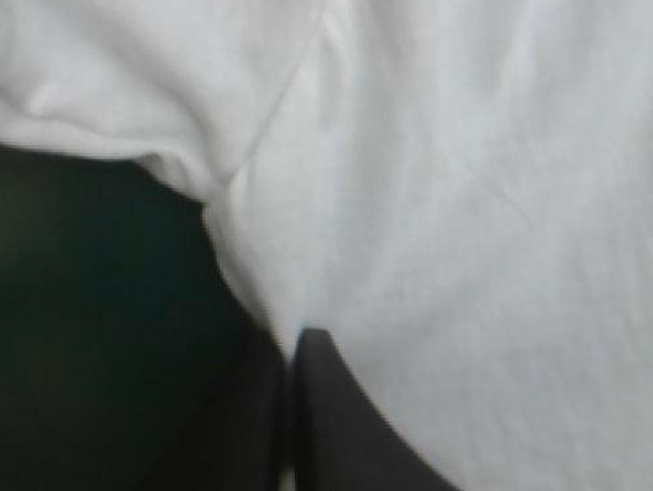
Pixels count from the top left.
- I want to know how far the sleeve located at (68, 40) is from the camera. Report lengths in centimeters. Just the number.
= 10.0
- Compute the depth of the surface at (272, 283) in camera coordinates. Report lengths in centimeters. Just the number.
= 11.5
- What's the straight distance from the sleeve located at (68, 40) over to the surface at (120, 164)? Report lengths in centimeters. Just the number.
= 2.2
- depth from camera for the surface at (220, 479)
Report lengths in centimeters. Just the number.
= 7.3
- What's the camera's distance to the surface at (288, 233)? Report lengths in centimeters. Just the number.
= 11.5
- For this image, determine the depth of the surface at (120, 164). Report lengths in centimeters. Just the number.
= 11.2
